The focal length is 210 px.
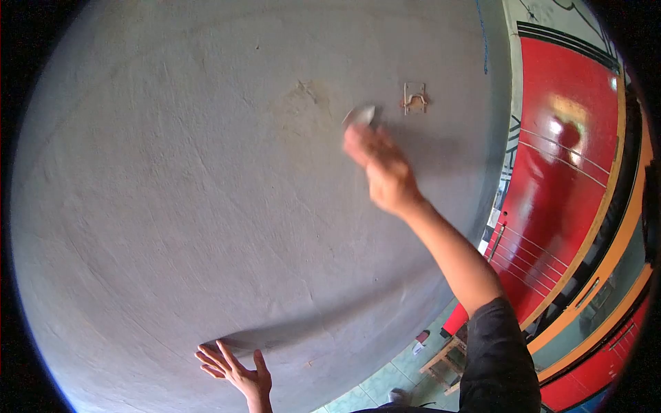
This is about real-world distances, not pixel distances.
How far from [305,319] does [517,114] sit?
1.338m

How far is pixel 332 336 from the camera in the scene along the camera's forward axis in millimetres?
526

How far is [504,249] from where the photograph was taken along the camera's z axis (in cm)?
74.9

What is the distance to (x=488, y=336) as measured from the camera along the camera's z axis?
20.8 centimetres

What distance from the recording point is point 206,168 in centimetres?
19.6

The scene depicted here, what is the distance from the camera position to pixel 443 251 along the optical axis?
12.20 inches

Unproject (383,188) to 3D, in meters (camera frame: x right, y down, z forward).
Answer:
(0.071, -0.038, 0.303)

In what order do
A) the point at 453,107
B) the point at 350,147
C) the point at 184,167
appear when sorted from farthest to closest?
the point at 453,107 > the point at 350,147 > the point at 184,167

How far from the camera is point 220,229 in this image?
0.234 m

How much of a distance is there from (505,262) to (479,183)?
0.396 m

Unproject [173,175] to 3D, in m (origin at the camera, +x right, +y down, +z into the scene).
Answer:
(-0.171, -0.041, 0.175)

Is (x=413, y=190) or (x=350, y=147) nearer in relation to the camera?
(x=350, y=147)

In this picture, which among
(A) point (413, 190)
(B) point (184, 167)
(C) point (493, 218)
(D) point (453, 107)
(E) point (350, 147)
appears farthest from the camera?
(C) point (493, 218)

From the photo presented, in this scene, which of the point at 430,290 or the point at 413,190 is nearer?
the point at 413,190

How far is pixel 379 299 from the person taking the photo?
0.585 metres

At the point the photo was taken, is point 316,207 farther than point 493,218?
No

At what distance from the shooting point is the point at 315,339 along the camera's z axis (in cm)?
48.3

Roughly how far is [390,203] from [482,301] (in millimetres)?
232

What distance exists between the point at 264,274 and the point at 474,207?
2.976 ft

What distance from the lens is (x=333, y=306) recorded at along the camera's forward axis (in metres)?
0.455

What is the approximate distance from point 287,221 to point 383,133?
196 millimetres

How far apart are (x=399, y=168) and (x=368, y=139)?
6.0 cm

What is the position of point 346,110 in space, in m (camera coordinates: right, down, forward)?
(0.016, -0.140, 0.263)
